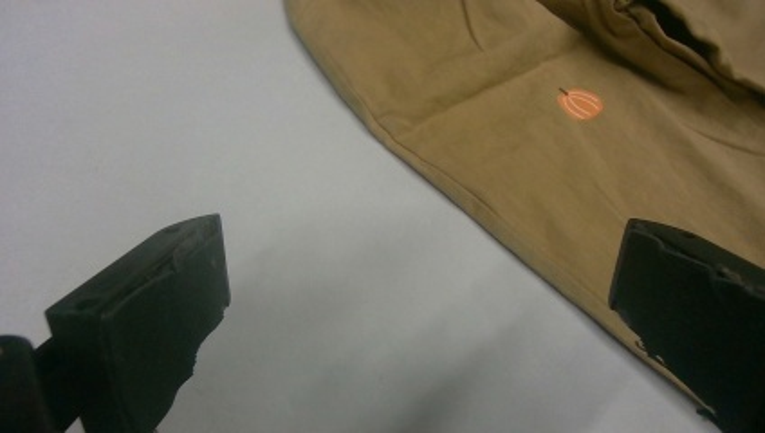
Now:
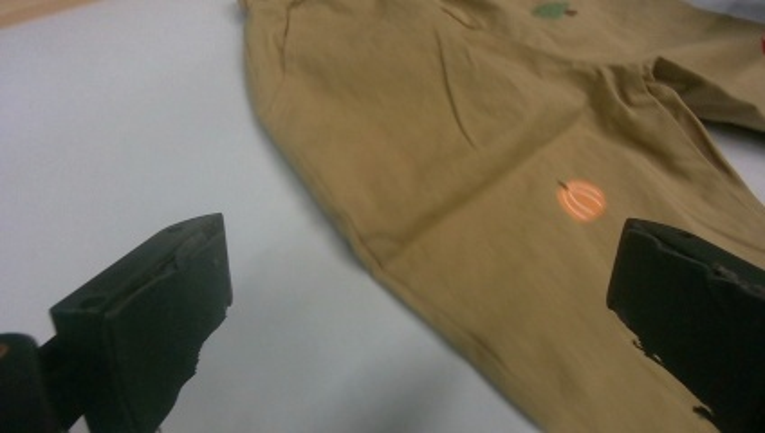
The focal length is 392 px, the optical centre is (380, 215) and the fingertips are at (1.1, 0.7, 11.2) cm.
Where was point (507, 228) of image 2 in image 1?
[509, 118]
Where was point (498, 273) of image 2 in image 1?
[498, 149]
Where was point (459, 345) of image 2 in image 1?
[457, 197]
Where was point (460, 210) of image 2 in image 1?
[466, 100]
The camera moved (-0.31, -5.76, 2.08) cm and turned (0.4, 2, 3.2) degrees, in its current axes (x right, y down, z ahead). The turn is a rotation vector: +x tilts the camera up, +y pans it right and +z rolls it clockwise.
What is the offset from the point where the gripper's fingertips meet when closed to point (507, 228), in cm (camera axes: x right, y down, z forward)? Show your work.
Same point in image 1: (509, 118)
Lens distortion: small
Corrected for the turn = (509, 118) rotated by (-0.4, -2, -3.2) degrees = (488, 115)
Shift in y = 115 - 228 = -113 px
Pixels from centre = 115 - 215 = -100 px
Depth = (focal length × move down - pixels from centre × move ahead) / shift = (392 × (-5.76) - (-100) × 2.08) / (-113) = (-2257.92 - (-208)) / (-113) = -2049.92 / (-113) = 18.1 cm
Right of the camera = (x - centre x) × depth / focal length = (507 - 380) × 18.1 / 392 = 5.9 cm
Down from the camera = (y - centre y) × depth / focal length = (228 - 215) × 18.1 / 392 = 0.6 cm
Offset = (right, down, depth) - fingertips = (5.9, 0.6, 18.1) - (1.1, 0.7, 11.2) = (4.8, -0.1, 6.9) cm
Between the fingers? no
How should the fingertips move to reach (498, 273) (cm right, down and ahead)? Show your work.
Same point in image 1: (498, 149)
Lens distortion: small
Corrected for the turn = (498, 149) rotated by (-0.4, -2, -3.2) degrees = (479, 146)
Shift in y = 146 - 273 = -127 px
Pixels from centre = 146 - 215 = -69 px
Depth = (focal length × move down - pixels from centre × move ahead) / shift = (392 × (-5.76) - (-69) × 2.08) / (-127) = (-2257.92 - (-143.52)) / (-127) = -2114.4 / (-127) = 16.6 cm
Right of the camera = (x - centre x) × depth / focal length = (498 - 380) × 16.6 / 392 = 5.0 cm
Down from the camera = (y - centre y) × depth / focal length = (273 - 215) × 16.6 / 392 = 2.5 cm
Offset = (right, down, depth) - fingertips = (5.0, 2.5, 16.6) - (1.1, 0.7, 11.2) = (3.9, 1.8, 5.4) cm
Between the fingers? no
